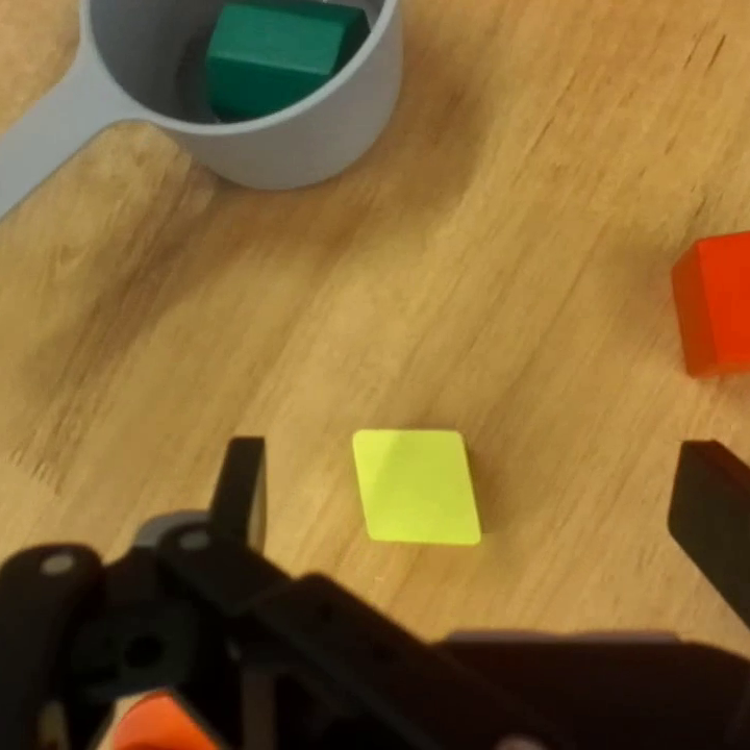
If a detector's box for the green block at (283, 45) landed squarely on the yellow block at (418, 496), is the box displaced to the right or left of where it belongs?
Right.

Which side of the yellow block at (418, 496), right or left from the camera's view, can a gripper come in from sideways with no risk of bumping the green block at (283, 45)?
Right.

